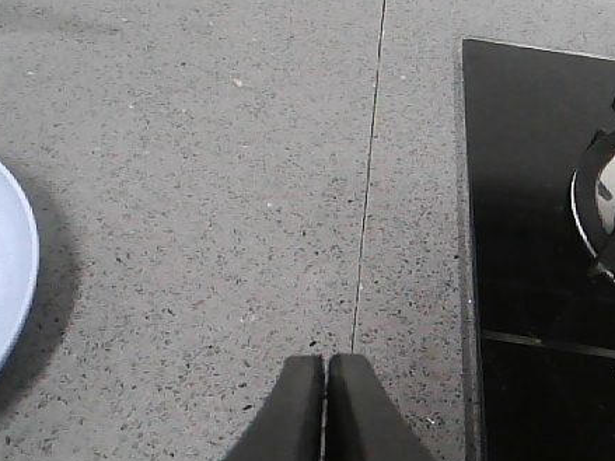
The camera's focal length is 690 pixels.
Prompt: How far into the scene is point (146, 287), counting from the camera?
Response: Point (146, 287) sits about 344 mm away.

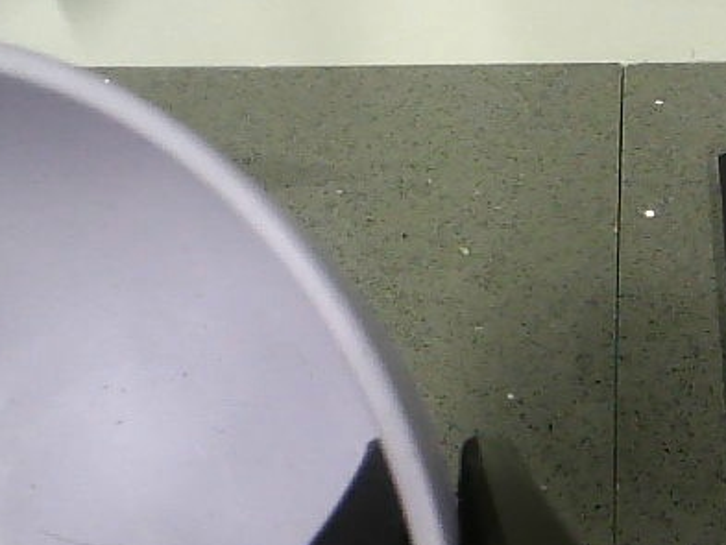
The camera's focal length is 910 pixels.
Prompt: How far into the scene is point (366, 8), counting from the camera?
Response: Point (366, 8) sits about 659 mm away.

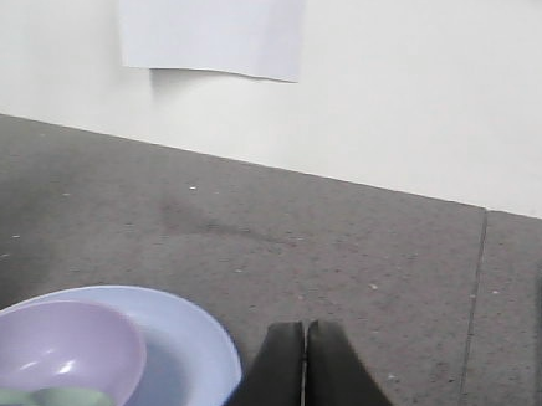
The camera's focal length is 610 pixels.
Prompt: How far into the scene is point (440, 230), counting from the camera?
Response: Point (440, 230) sits about 651 mm away.

